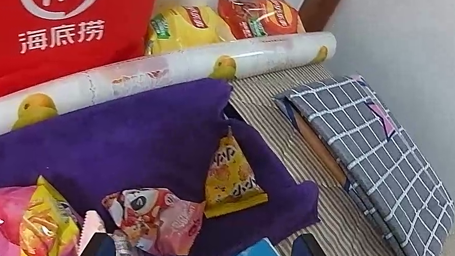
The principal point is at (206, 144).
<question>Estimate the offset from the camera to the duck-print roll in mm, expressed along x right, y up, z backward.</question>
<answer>(-106, 87, -324)</answer>
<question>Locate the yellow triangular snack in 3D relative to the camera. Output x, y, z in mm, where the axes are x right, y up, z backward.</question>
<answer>(29, -22, -313)</answer>
